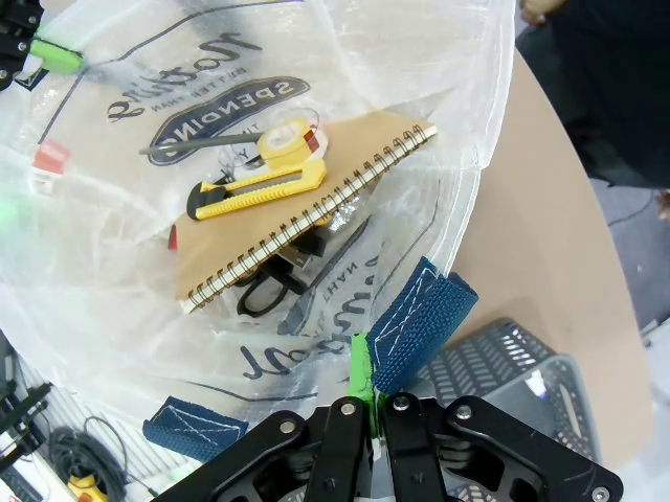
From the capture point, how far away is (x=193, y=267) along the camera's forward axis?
0.26 metres

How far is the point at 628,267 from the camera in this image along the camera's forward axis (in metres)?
1.26

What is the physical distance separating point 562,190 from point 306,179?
282 millimetres

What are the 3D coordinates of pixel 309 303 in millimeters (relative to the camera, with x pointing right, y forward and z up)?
(-17, 241, -29)

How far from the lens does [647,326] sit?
4.281 feet

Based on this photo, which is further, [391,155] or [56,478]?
[56,478]

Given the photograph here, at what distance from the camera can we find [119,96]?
0.21 meters

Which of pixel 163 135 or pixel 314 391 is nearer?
pixel 314 391

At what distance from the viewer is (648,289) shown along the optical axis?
4.179 ft

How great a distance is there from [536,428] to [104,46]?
570mm

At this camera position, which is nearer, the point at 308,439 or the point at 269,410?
the point at 308,439

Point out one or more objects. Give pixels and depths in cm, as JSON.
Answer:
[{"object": "handle", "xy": [419, 325], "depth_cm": 12.0}]

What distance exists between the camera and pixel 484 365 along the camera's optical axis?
1.067 ft

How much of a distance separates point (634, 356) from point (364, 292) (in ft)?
1.42

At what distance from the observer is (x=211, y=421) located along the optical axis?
0.14 m

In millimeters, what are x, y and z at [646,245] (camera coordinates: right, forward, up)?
(1334, 1239, 59)

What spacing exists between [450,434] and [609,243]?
0.40 m

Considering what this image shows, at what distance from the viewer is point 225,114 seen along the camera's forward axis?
278 millimetres
